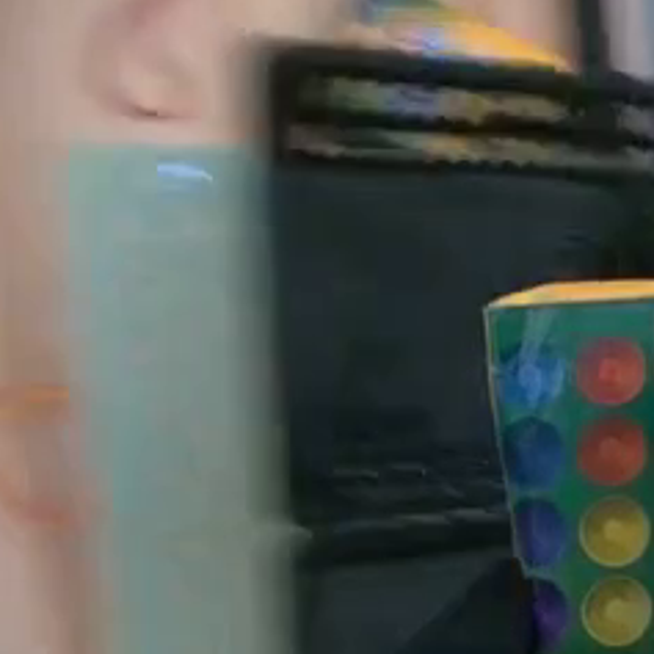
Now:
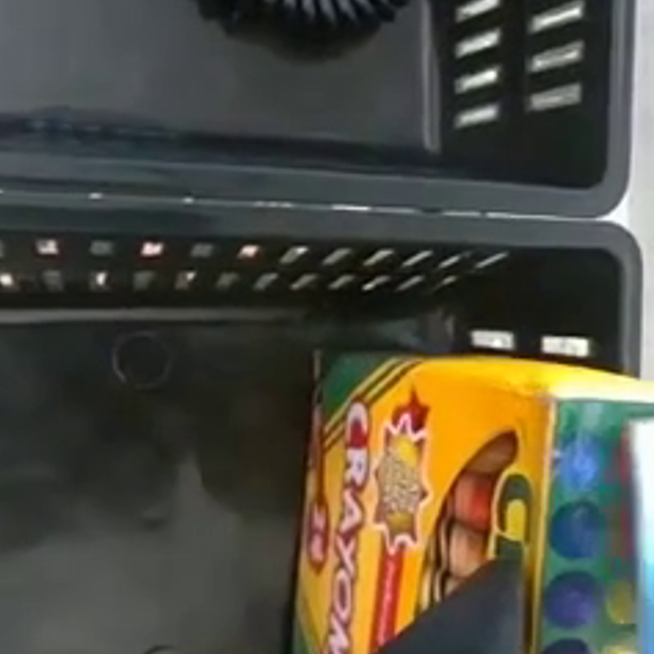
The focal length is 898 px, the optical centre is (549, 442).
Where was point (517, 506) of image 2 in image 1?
moved
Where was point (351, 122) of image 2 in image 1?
hidden
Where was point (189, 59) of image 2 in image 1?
hidden
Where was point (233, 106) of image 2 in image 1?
hidden
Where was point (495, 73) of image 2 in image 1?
out of view
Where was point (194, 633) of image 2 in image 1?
out of view
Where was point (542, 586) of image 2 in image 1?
moved
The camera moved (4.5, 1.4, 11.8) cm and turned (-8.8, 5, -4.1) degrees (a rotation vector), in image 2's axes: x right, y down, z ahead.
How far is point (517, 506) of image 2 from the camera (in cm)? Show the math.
In image 1: it moved, so can't triangulate
Estimated depth ≈ 10.4 cm
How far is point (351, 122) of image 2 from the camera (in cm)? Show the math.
In image 1: hidden, so can't triangulate
Estimated depth ≈ 19.1 cm
